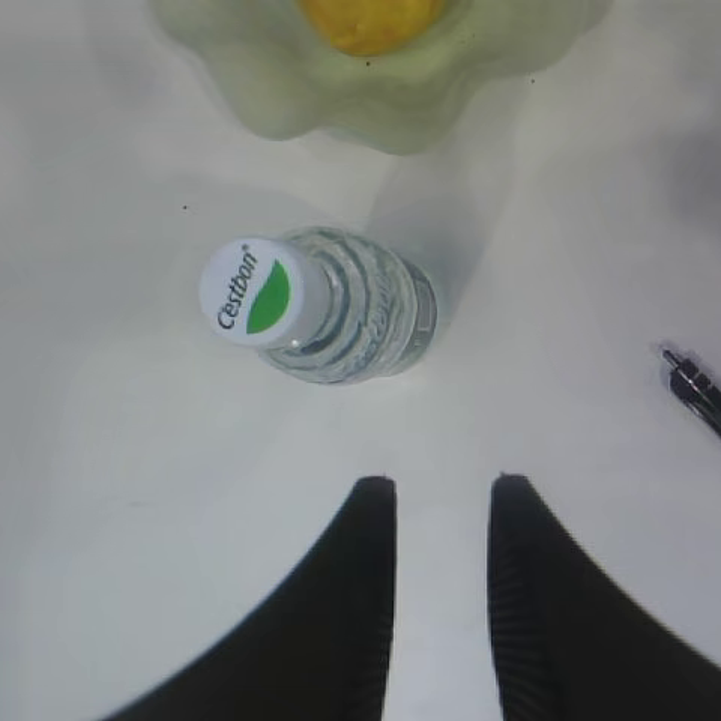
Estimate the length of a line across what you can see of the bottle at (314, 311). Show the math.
Physical size ≈ 5.5 cm
Edges: (284, 371), (353, 234)
Size in pixels = √((353 − 284)² + (371 − 234)²) = 153 px
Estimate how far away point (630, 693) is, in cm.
6.4
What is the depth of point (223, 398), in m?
0.39
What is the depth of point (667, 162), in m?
0.35
